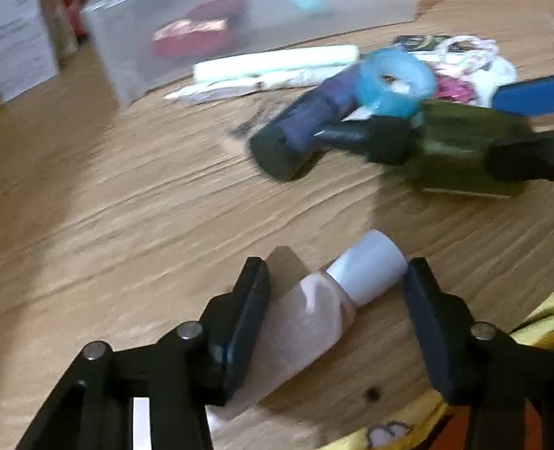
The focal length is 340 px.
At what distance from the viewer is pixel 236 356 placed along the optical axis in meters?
0.08

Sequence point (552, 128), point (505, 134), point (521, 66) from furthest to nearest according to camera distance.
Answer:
point (521, 66) > point (552, 128) > point (505, 134)

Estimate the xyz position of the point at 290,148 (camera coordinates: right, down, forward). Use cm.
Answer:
(0.6, -3.2, 13.8)

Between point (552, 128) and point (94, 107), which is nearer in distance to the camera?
point (552, 128)

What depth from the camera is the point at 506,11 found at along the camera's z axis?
25.4cm

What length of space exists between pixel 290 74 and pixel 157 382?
0.18 m

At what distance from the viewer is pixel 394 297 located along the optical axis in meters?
0.12

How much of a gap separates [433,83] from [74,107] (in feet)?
0.84

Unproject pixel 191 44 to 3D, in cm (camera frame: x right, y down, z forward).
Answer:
(-6.2, -11.6, 19.7)

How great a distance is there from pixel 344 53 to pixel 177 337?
0.628 feet

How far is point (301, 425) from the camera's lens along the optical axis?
4.07 inches

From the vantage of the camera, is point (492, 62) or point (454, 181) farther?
point (492, 62)

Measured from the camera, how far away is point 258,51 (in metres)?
0.22

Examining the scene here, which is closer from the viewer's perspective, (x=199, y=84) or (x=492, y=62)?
(x=492, y=62)

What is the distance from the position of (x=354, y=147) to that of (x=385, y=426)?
230 millimetres

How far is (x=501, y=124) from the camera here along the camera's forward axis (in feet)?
0.37

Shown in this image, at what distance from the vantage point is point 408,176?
15.2 cm

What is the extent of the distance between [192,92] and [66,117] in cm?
11.7

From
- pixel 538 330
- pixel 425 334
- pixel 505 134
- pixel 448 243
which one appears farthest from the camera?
pixel 538 330

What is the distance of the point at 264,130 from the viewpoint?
0.14 metres

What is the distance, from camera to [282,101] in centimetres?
19.2

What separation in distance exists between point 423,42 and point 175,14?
0.18m

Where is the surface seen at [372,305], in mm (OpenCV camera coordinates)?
(35, 31, 123)
